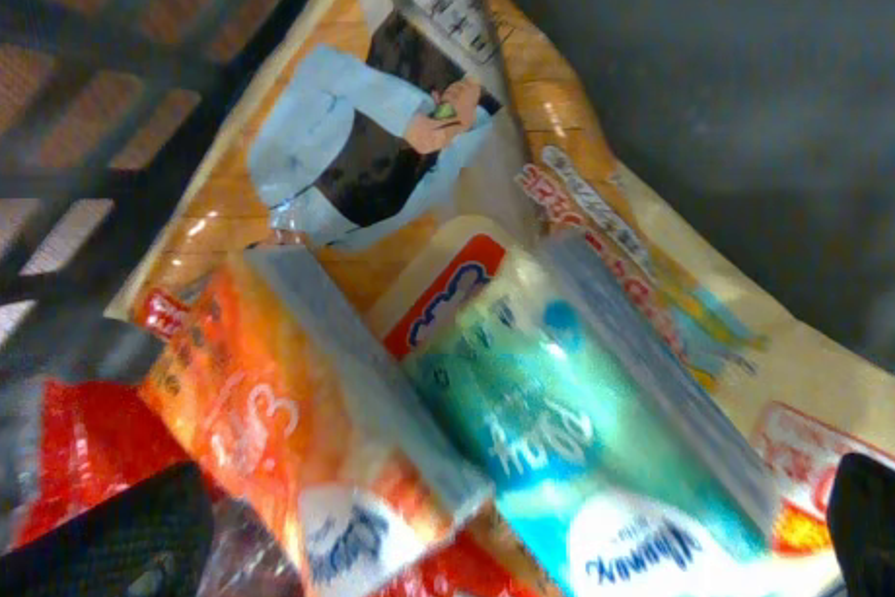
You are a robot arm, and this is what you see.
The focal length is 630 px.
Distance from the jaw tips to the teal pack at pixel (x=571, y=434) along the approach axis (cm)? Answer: ~2.7 cm
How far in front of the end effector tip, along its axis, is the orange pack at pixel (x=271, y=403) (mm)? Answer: ~31 mm
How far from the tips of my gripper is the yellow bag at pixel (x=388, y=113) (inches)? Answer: ~3.6 in
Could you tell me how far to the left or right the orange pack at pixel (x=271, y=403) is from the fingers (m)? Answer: Left: 0.050 m
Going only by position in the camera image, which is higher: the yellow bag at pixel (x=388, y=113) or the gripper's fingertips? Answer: The yellow bag at pixel (x=388, y=113)
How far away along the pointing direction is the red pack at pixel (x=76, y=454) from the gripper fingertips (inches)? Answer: ~1.6 in
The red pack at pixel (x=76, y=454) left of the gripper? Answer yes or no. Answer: Yes
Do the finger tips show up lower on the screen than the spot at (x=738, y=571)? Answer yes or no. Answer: No
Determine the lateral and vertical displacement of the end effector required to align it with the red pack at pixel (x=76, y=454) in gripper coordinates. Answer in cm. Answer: Left: 10.4 cm and down: 3.1 cm
